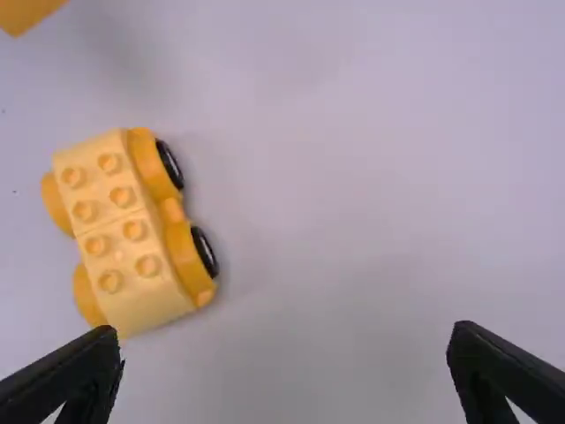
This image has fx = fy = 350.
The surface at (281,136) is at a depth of 198 mm.
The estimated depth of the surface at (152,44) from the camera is 206 mm.
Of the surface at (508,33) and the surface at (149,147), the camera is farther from the surface at (508,33).
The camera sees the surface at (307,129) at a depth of 199 mm.
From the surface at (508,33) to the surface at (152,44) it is 219 mm.
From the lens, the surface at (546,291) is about 186 mm away.
